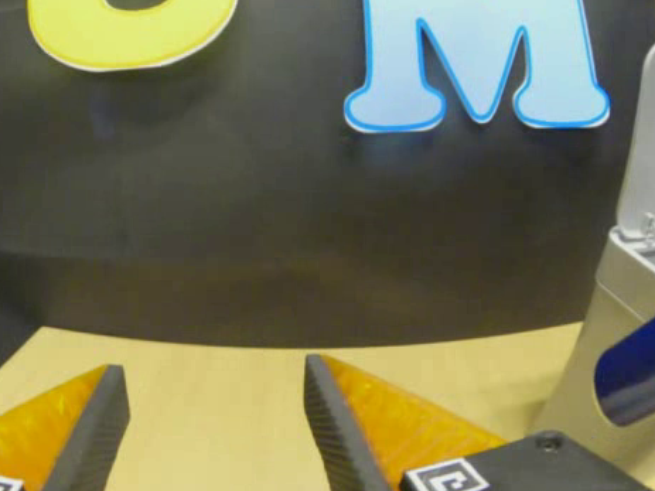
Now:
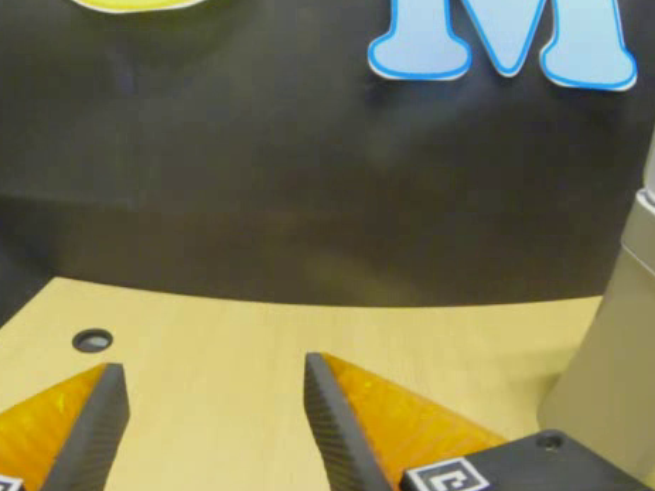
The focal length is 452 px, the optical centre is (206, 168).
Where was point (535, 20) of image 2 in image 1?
[508, 64]
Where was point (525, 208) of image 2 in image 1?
[503, 245]
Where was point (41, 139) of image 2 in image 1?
[25, 192]
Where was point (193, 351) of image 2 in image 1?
[183, 398]
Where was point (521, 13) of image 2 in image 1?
[494, 58]
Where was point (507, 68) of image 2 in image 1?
[480, 115]
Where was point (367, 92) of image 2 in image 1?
[344, 144]
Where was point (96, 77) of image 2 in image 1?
[78, 132]
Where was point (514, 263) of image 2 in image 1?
[495, 298]
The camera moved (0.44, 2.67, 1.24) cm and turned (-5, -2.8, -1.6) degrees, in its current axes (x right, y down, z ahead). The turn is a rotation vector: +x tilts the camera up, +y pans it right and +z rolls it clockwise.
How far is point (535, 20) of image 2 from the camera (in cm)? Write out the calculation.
In image 1: (508, 64)
Lens distortion: too large to triangulate
Depth ≈ 41.2 cm
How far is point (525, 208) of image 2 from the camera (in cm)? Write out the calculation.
In image 1: (503, 245)
Lens distortion: too large to triangulate
Depth ≈ 49.5 cm
